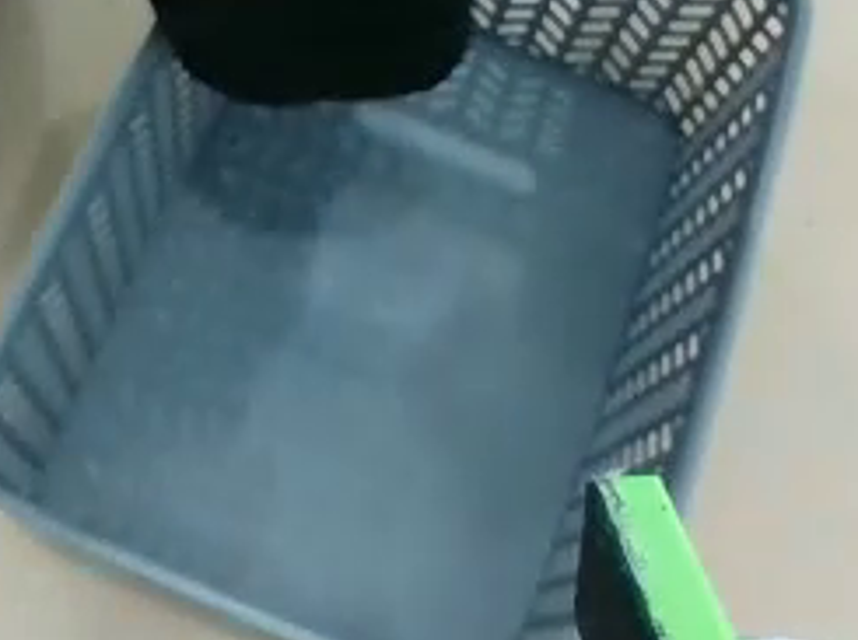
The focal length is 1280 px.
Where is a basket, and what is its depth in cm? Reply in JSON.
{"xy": [320, 365], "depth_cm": 51.8}
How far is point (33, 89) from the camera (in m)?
0.561
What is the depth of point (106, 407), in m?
0.504
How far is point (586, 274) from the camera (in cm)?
54.0
